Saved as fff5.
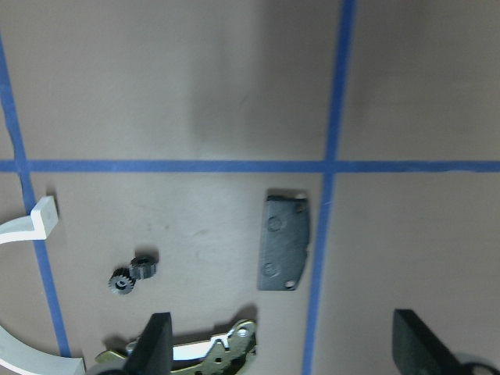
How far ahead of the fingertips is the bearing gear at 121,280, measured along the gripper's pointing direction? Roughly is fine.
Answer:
15 cm
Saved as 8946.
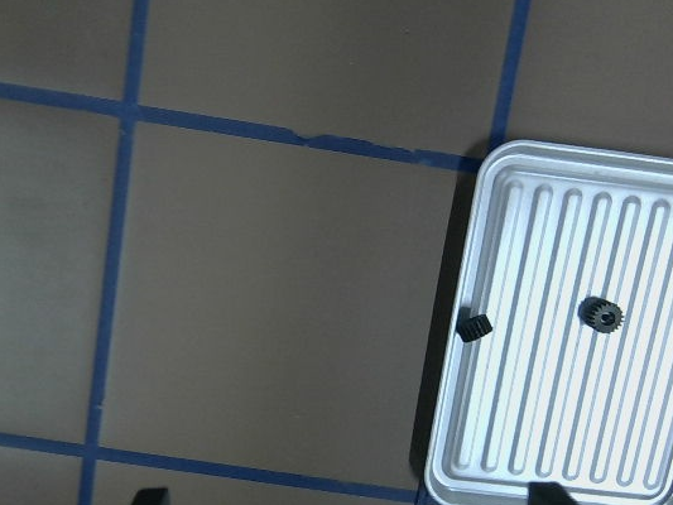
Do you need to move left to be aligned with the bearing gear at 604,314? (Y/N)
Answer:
N
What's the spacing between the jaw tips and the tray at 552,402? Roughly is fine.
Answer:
31 cm
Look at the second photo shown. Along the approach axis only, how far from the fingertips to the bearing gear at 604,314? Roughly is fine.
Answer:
25 cm
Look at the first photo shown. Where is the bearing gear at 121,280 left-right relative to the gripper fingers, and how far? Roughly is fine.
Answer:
left 13 cm
